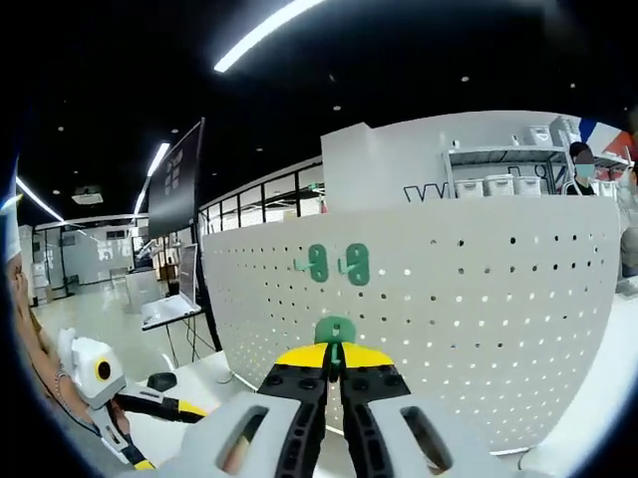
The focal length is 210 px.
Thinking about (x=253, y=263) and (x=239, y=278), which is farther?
(x=239, y=278)

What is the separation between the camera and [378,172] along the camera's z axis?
2.592 metres

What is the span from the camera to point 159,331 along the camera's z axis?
1847mm

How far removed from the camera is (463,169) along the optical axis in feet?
6.548

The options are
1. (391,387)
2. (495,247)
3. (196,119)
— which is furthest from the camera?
(196,119)

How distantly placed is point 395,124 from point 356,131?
558 millimetres

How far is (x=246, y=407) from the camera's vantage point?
0.151ft

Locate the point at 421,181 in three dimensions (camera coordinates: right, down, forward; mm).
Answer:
(1127, -781, 2363)

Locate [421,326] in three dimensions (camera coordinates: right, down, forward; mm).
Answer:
(91, 82, 187)

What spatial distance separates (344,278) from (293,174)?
4146 mm

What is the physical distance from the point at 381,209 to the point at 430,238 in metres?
0.055

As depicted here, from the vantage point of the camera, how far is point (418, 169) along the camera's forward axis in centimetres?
236.6

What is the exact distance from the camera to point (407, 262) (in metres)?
0.190

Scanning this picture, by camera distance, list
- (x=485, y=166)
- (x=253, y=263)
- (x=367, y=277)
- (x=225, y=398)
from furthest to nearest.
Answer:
(x=485, y=166) > (x=225, y=398) > (x=253, y=263) > (x=367, y=277)

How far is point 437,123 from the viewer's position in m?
2.137

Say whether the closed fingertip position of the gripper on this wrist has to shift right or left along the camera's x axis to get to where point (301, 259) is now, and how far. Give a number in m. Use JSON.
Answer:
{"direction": "left", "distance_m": 0.047}

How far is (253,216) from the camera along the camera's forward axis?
473.3 cm

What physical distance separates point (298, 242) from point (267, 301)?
11.8 cm

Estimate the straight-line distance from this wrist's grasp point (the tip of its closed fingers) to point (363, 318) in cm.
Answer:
10.2

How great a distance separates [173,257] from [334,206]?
12.257 feet

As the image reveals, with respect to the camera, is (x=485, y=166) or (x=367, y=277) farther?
(x=485, y=166)

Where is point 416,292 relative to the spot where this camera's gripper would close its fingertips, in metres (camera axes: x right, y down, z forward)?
(0.071, -0.010, 0.060)

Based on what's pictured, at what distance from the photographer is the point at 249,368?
38.3 cm

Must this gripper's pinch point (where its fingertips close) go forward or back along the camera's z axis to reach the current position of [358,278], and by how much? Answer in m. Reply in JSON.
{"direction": "forward", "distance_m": 0.093}

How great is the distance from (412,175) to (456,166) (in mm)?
587

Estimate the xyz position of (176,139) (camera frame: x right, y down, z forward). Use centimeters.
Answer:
(-226.0, -155.0, 221.1)

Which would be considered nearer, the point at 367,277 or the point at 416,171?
the point at 367,277
